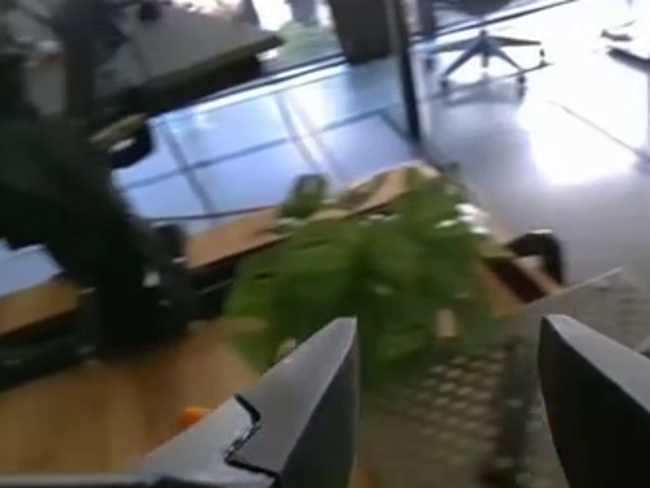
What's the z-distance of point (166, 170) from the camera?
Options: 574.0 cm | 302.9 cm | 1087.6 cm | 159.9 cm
302.9 cm
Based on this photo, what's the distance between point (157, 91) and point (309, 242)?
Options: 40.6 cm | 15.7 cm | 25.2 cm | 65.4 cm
65.4 cm
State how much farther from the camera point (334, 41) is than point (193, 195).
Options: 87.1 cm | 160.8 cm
87.1 cm
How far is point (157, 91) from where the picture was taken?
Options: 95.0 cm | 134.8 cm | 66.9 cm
95.0 cm
